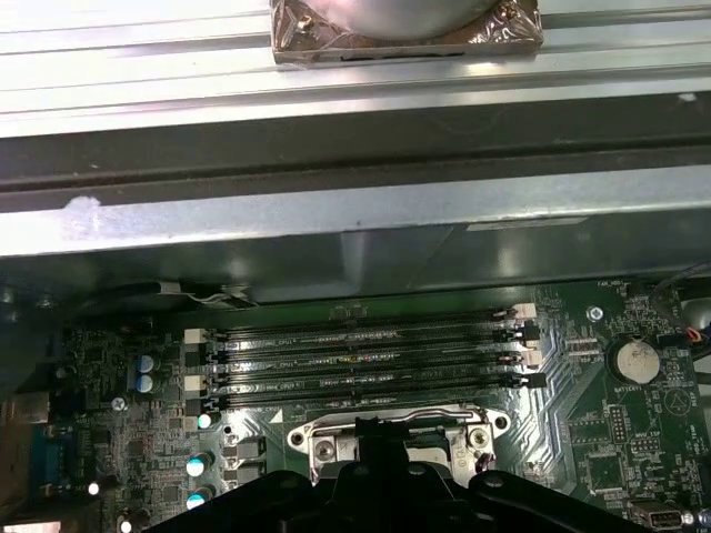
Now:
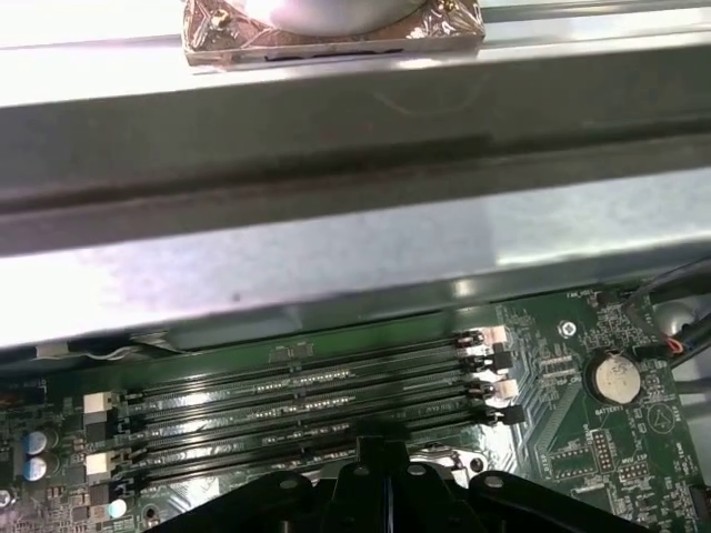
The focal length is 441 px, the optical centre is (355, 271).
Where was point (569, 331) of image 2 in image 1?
[596, 316]
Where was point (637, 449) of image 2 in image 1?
[651, 426]
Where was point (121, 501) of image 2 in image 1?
[207, 416]
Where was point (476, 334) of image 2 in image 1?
[509, 309]
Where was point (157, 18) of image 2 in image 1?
[251, 21]
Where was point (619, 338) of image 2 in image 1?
[644, 326]
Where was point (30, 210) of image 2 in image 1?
[255, 172]
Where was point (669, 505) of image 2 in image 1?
[677, 479]
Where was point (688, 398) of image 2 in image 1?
[706, 388]
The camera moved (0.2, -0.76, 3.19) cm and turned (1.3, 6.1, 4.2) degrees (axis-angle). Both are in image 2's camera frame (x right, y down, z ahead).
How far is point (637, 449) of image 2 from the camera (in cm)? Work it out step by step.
Match in image 1: (651, 426)
Lens distortion: small
With the camera's turn undone = (651, 426) rotated by (-1.3, -6.1, -4.2) degrees = (599, 408)
Disparity in y = 408 − 449 = -41 px
Pixels from centre = 408 − 271 = 137 px
Depth = (focal length × move down − pixels from centre × move ahead) / disparity = (441 × (-0.76) − 137 × 3.19) / (-41) = (-335.16 − 437.03) / (-41) = -772.19 / (-41) = 18.8 cm
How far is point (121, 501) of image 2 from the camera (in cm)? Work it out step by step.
Match in image 1: (207, 416)
Lens distortion: small
With the camera's turn undone = (207, 416) rotated by (-1.3, -6.1, -4.2) degrees = (163, 446)
Disparity in y = 446 − 501 = -55 px
Pixels from centre = 446 − 271 = 175 px
Depth = (focal length × move down − pixels from centre × move ahead) / disparity = (441 × (-0.76) − 175 × 3.19) / (-55) = (-335.16 − 558.25) / (-55) = -893.41 / (-55) = 16.2 cm
